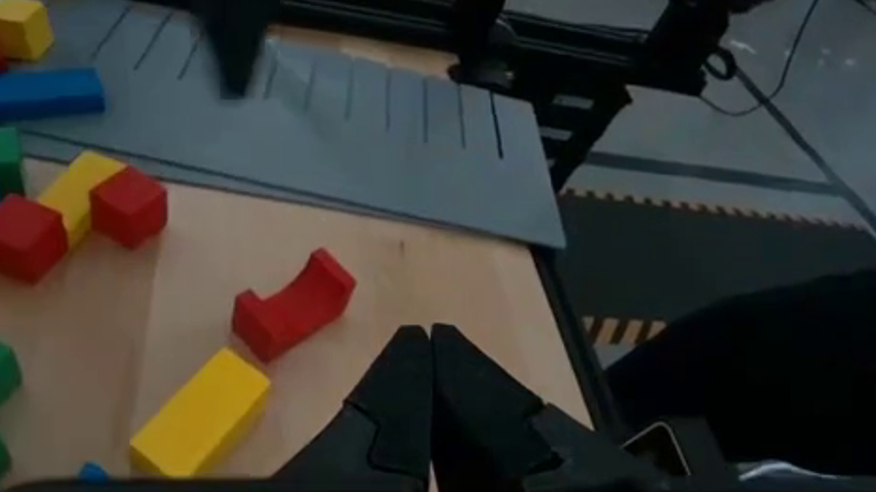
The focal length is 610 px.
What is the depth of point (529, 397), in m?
0.077
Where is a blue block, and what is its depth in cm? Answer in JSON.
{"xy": [29, 94], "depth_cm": 38.6}
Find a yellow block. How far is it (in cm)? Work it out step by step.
Pixel: (202, 423)
Edge pixels: (174, 396), (229, 450)
Apparent span = √((229 − 174)² + (450 − 396)²) = 77 px
Actual span ≈ 3.4 cm
Depth = focal length × actual span / apparent span = 610 × 3.4 / 77 = 26.9 cm
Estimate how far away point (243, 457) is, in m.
0.286
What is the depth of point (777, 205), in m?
1.855
